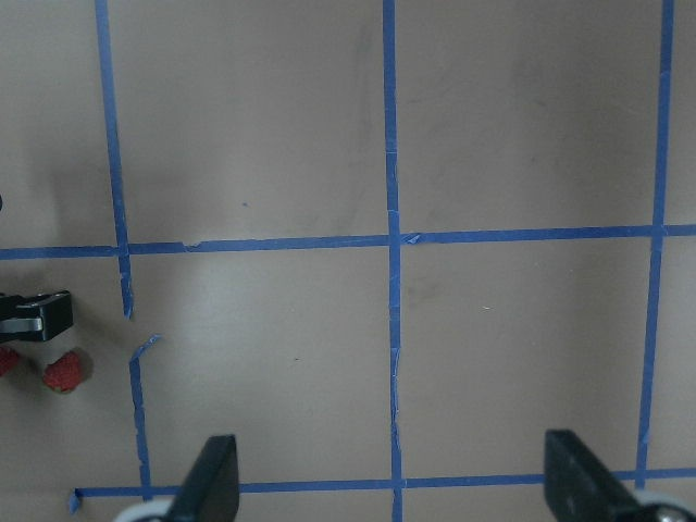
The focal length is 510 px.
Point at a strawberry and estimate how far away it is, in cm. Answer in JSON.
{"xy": [61, 375], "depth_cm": 44.5}
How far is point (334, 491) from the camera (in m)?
0.49
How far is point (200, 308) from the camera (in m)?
0.46
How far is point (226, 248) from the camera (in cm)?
45.4
